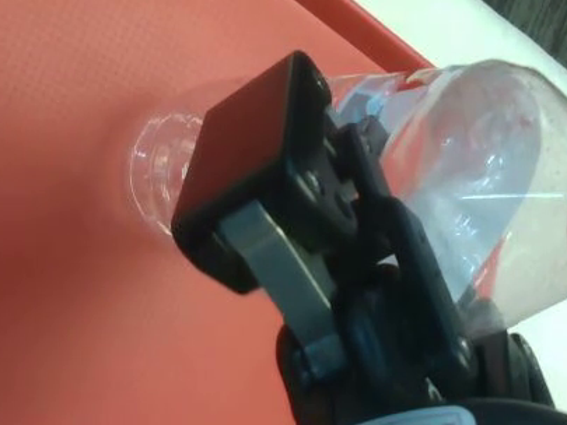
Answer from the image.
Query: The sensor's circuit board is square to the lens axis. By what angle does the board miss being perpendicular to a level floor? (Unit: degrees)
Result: 57
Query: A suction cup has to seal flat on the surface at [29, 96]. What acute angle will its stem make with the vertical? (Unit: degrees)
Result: 1
